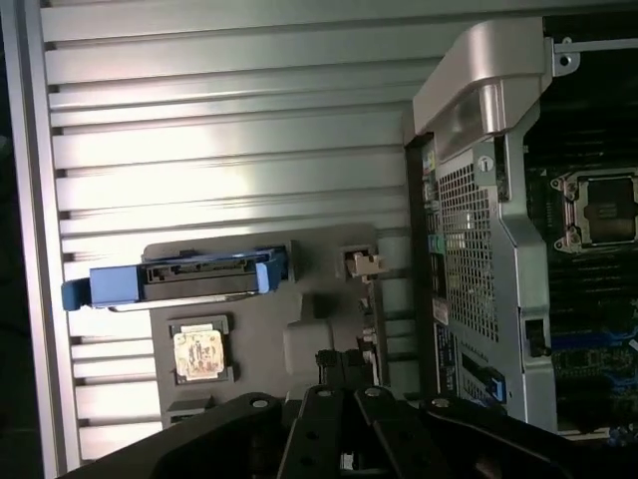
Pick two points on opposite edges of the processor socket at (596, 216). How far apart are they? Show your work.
Real size ≈ 7.0 cm
Opposite edges: (593, 170), (598, 247)
Apparent size = sqrt((598 - 593)^2 + (247 - 170)^2) = 77 px
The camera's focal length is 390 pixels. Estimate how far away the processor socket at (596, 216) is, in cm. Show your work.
Depth = focal length * real size / apparent size = 390 * 7.0 / 77 = 35.5 cm
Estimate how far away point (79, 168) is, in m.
0.368
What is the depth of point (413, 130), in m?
0.326
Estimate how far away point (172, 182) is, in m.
0.368
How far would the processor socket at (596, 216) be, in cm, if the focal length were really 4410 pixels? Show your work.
Depth = focal length * real size / apparent size = 4410 * 7.0 / 77 = 400.9 cm
